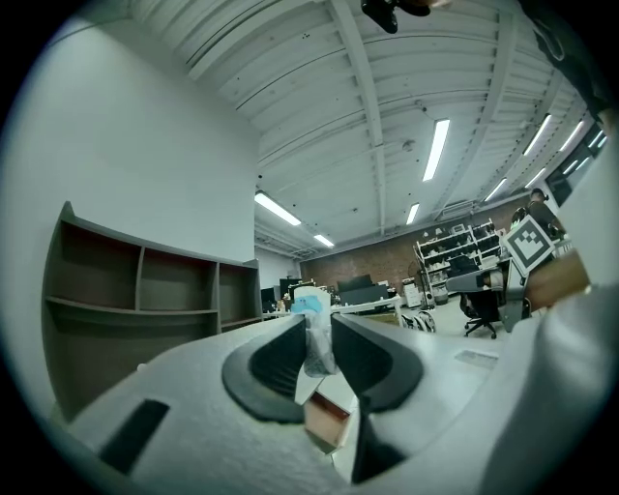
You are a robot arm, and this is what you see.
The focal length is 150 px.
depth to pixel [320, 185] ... 8.3 feet
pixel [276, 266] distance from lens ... 16.1 feet
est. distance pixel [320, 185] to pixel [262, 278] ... 10.4 feet
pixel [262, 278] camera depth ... 13.8 feet
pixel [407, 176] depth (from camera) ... 8.2 feet
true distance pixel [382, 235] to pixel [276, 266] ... 12.8 feet
